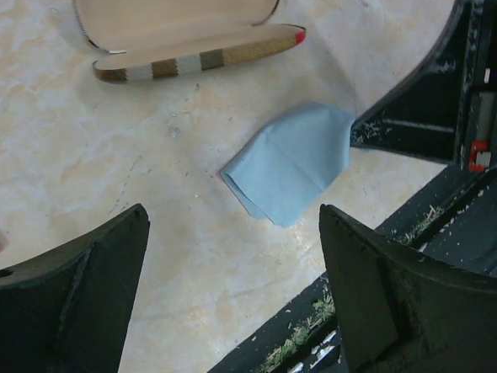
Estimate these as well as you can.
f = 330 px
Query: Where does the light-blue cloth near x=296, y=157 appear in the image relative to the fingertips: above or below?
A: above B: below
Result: A: above
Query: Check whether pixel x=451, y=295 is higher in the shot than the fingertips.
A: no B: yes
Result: A: no
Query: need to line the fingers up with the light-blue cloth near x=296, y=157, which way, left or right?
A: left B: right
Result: B: right
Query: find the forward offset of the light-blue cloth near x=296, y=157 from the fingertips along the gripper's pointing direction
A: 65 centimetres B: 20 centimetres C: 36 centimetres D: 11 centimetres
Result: D: 11 centimetres
